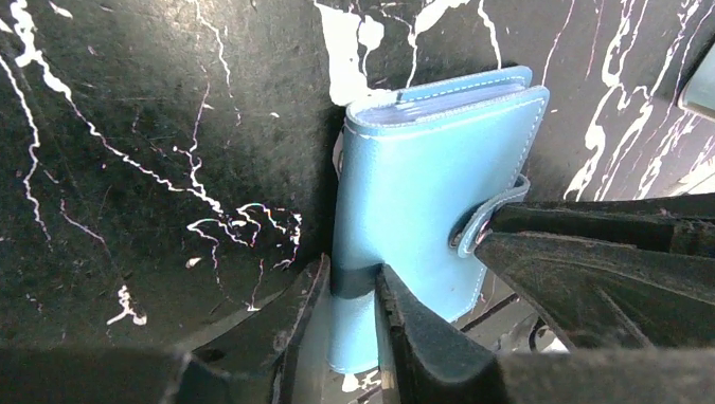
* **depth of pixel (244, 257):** 130 millimetres
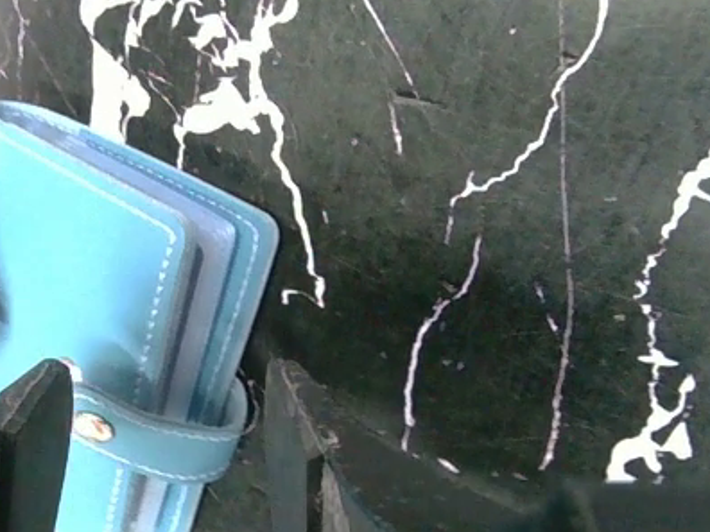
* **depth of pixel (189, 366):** 169 millimetres
